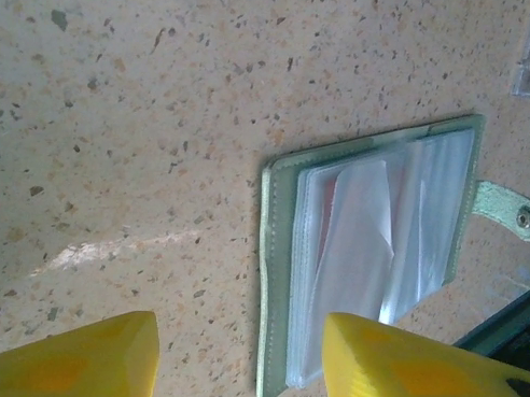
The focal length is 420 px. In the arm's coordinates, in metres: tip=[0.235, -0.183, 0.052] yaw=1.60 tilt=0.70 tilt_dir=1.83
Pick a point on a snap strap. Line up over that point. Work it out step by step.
Snap strap: pixel (519, 214)
Going straight down, the gripper lands at: (148, 258)
Gap right in the picture ≈ 0.205 m
Gap up in the picture ≈ -0.031 m (measured in the arm's xy plane; from this camera angle, the point appears above the landing spot)
Picture right, in the arm's axes = (cos(yaw), sin(yaw)) = (cos(1.60), sin(1.60)) = (-0.029, 1.000)
Picture up, in the arm's axes = (-sin(yaw), cos(yaw)) = (-1.000, -0.029)
Move = gap right × picture right + gap up × picture up = 0.205 × (-0.029, 1.000) + (-0.031) × (-1.000, -0.029) = (0.025, 0.206) m
New position = tip + move = (0.235, -0.183) + (0.025, 0.206) = (0.260, 0.023) m
Length of the move = √(0.025² + 0.206²) = 0.208 m
Lined up before moving (within 0.02 m)? 0.208 ≥ 0.02, so no
